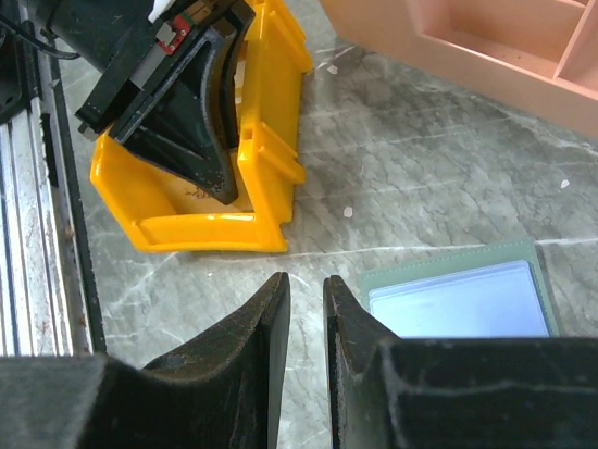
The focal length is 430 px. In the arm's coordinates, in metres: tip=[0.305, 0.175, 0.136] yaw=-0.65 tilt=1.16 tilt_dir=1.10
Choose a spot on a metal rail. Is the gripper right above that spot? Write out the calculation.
Metal rail: at (15, 245)
Going straight down, the gripper lands at: (389, 304)
Gap right in the image ≈ -0.360 m
Gap up in the image ≈ 0.063 m
Image right, in the arm's axes = (cos(yaw), sin(yaw)) = (cos(-0.65), sin(-0.65)) = (0.796, -0.605)
Image up, in the arm's axes = (-sin(yaw), cos(yaw)) = (0.605, 0.796)
Move = gap right × image right + gap up × image up = -0.360 × (0.796, -0.605) + 0.063 × (0.605, 0.796) = (-0.248, 0.268) m
Target = tip + move = (0.305, 0.175) + (-0.248, 0.268) = (0.057, 0.443) m
Distance to move = √((-0.248)² + 0.268²) = 0.365 m
Lined up (within 0.02 m)? 0.365 ≥ 0.02, so no
